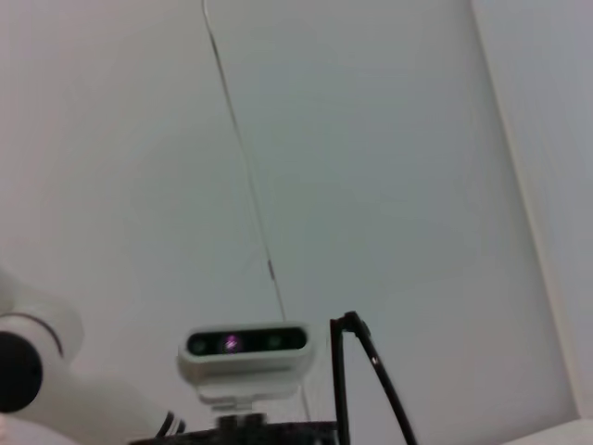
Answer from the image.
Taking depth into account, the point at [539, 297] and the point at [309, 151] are 17 in apart.
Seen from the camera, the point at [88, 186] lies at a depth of 30 in.
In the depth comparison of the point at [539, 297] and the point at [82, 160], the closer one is the point at [82, 160].
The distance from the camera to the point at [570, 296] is 33 in.
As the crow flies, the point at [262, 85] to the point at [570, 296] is 21 in.
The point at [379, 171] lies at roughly 33 in from the camera.
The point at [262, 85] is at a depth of 32 in.
